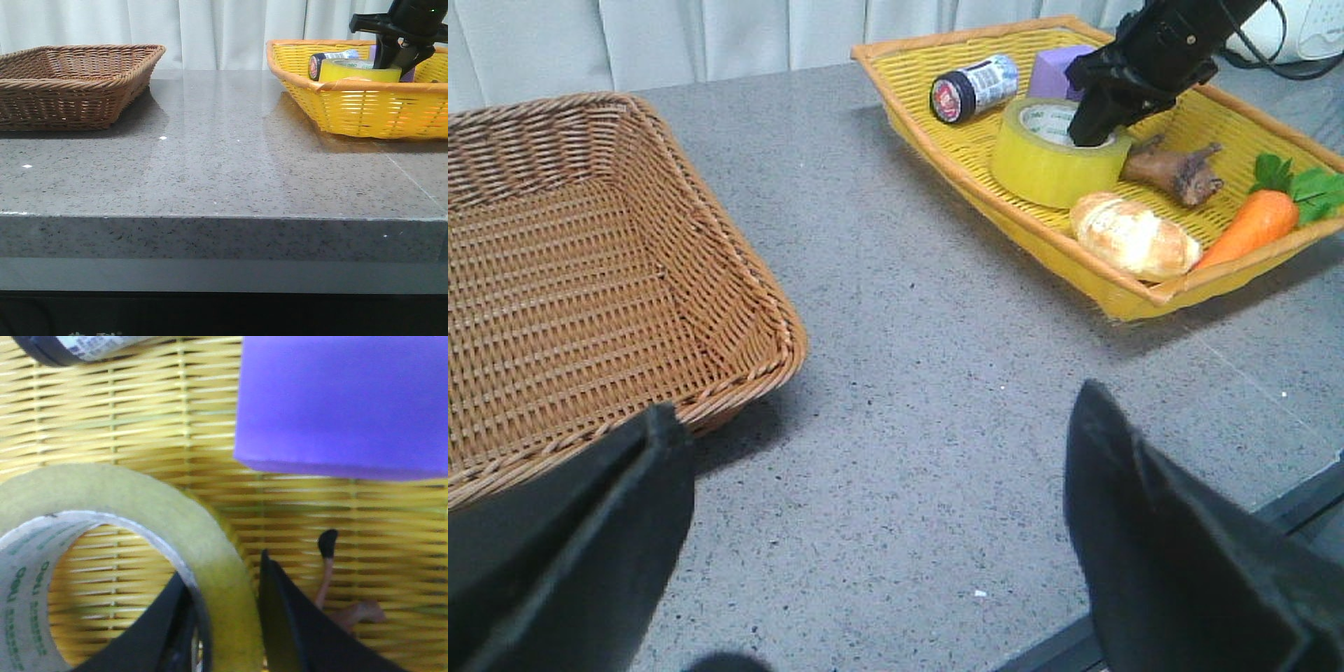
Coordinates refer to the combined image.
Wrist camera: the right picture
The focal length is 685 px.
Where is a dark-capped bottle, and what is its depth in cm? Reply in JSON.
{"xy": [974, 87], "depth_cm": 64.9}
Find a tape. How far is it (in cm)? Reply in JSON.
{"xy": [1041, 157], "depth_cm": 55.1}
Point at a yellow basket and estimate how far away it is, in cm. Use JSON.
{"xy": [997, 203], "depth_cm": 47.8}
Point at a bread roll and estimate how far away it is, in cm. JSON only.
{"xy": [1134, 234], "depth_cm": 47.1}
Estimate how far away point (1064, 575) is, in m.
0.337
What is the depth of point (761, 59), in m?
0.748
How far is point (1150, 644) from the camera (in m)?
0.087
